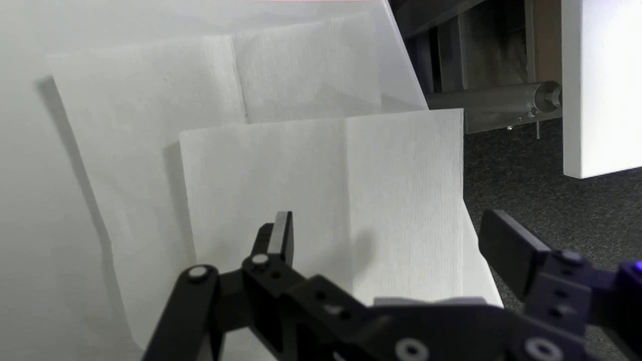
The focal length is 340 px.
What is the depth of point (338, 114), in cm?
18.3
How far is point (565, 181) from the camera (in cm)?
116.6
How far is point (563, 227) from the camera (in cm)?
120.1
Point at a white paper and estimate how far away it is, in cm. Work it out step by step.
Pixel: (306, 60)
Edges: (239, 76), (376, 63)
Size in the image = sqrt((376 - 239)**2 + (76 - 63)**2) = 138 px
Real size ~ 7.2 cm
Distance = focal length * real size / size in the image = 340 * 7.2 / 138 = 17.7 cm
